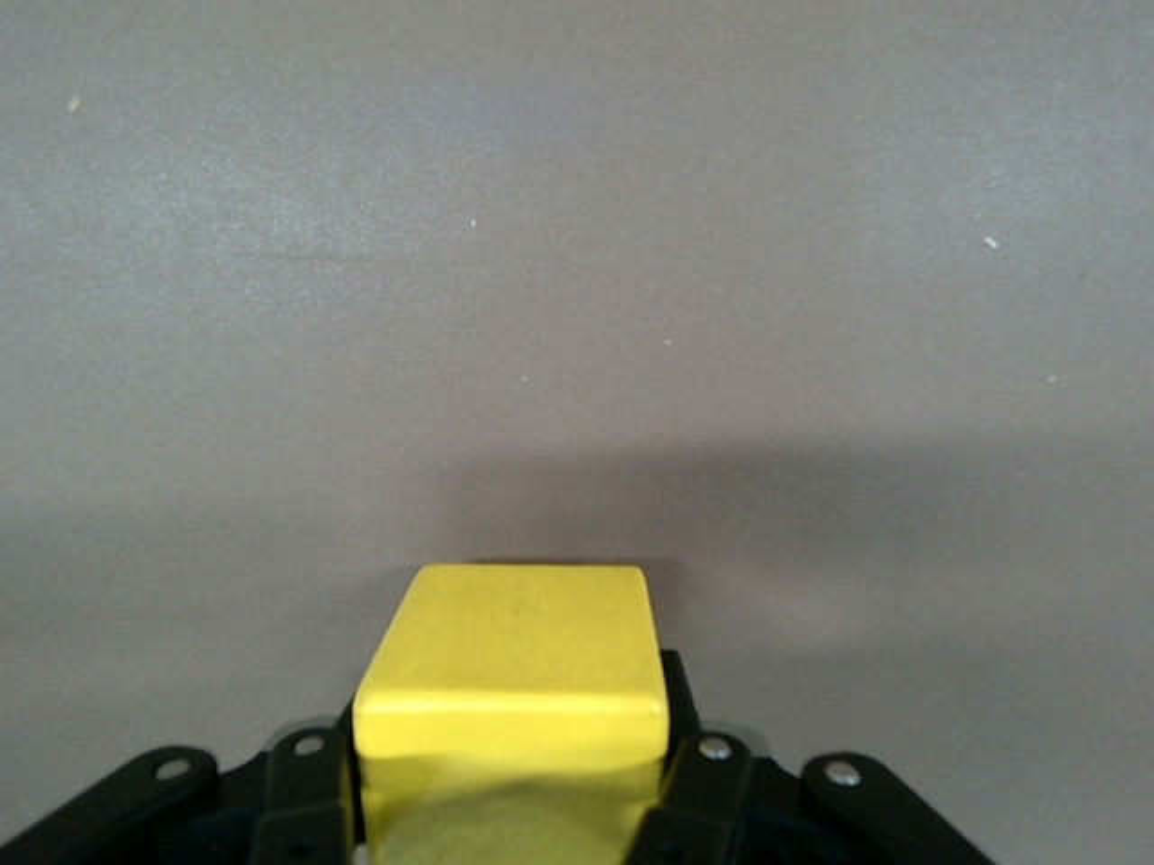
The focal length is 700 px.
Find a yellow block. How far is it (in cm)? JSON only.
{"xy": [511, 710], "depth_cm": 11.1}
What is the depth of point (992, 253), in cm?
16.8
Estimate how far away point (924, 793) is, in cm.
18.3
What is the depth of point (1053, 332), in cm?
17.1
